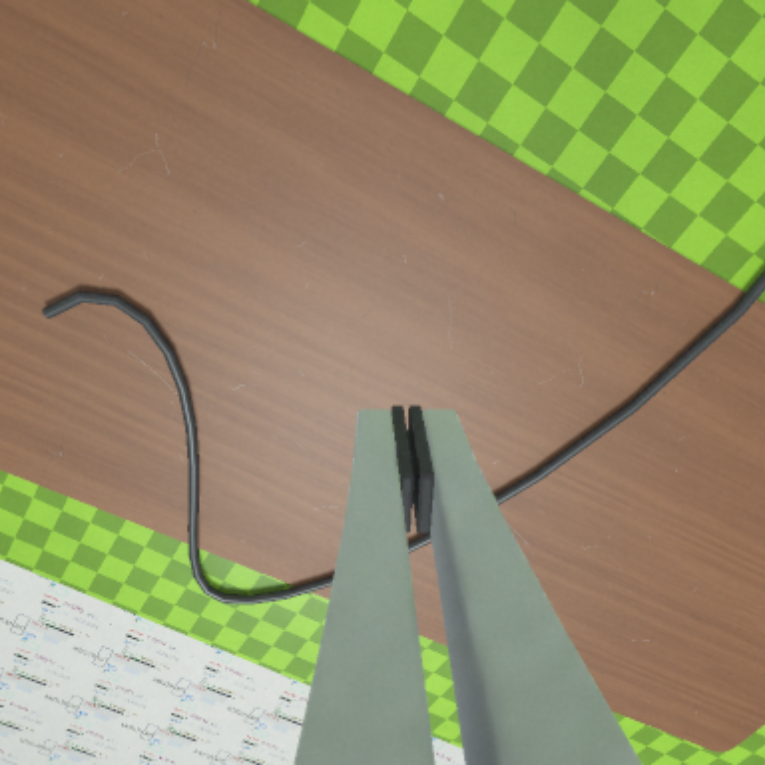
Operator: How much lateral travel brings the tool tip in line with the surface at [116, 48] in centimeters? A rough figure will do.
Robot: 10 left
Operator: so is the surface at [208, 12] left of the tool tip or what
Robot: yes
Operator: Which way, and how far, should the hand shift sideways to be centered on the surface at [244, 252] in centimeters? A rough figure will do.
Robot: 6 left
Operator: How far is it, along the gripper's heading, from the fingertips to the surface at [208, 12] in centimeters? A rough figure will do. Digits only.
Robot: 17
